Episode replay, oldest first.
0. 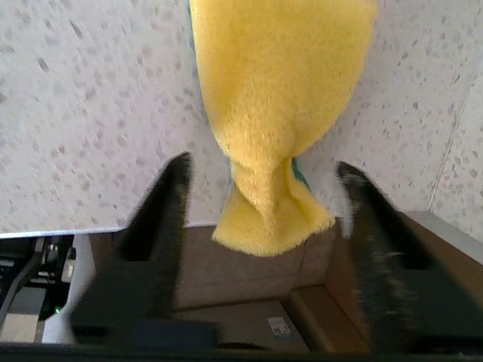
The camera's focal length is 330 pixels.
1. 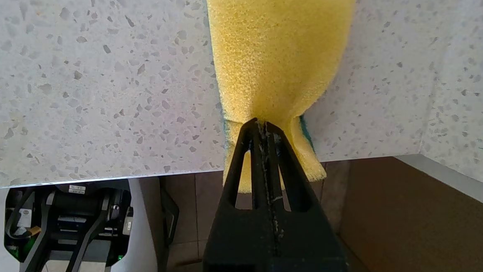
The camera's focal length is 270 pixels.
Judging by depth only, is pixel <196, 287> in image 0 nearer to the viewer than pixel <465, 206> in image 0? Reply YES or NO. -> NO
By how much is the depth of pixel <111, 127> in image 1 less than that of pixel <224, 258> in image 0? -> 1.042 metres
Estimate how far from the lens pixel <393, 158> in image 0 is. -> 0.157 metres
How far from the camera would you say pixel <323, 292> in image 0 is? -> 1.294 metres
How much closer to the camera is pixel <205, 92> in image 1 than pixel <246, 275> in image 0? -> 1.082 metres
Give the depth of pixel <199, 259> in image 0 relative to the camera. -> 1.148 metres
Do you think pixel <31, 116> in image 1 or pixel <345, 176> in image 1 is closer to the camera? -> pixel <31, 116> in image 1
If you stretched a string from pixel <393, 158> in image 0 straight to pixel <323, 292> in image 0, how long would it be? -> 1.252 metres
